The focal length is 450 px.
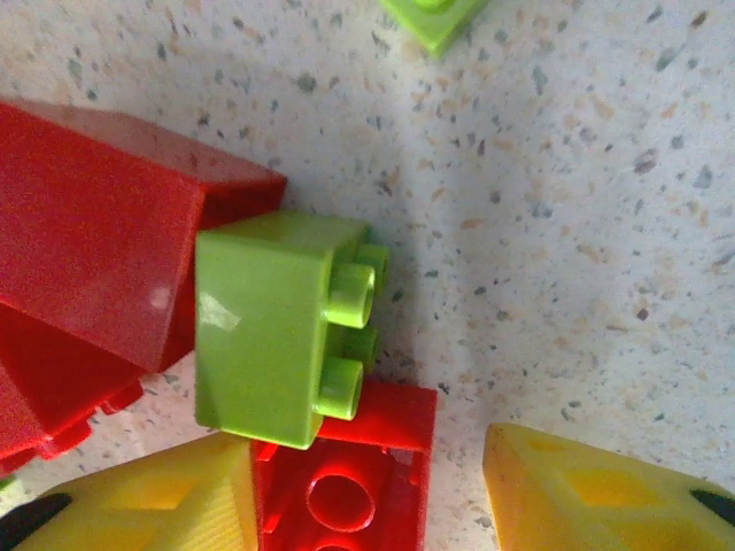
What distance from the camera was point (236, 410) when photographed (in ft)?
0.226

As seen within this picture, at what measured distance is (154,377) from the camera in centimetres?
11.0

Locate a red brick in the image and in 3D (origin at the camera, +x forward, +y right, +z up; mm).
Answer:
(346, 495), at (85, -4, -41)

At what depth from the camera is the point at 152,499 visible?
7.1 centimetres

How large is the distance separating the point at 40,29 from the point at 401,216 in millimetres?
85

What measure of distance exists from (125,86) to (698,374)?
0.127m

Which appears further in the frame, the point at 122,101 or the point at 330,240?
the point at 122,101

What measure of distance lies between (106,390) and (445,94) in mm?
89

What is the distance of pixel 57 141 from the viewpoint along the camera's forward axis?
6.4 cm

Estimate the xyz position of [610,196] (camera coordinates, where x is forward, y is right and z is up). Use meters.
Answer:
(0.080, 0.043, 0.015)

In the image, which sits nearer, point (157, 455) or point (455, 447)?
point (157, 455)

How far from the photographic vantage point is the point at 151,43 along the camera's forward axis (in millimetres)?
89

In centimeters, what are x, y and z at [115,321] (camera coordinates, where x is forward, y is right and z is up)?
(6.9, -3.9, -0.6)

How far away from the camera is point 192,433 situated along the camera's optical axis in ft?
0.366

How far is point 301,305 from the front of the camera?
0.063 meters

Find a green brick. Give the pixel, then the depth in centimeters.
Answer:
[277, 346], 6.5 centimeters

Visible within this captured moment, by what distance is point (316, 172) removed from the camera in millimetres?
89

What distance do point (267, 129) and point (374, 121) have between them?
2.2 cm
